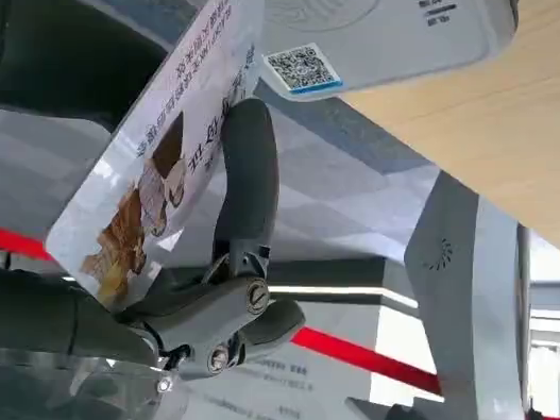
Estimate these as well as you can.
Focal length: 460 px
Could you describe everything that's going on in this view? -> A dark grey gripper is holding a glossy printed card with a brown picture and some lettering on it. Near it is a pale grey device with a QR code sticker, next to a light wood surface. Grey and white surfaces and a red stripe fill the background.
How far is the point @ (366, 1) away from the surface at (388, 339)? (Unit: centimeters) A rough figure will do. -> approx. 322 centimeters
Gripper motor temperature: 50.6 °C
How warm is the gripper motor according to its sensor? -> 50.6 °C
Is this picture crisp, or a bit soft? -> It's a bit soft, so the small printed text is hard to read.
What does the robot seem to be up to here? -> Holding a printed card near a grey device
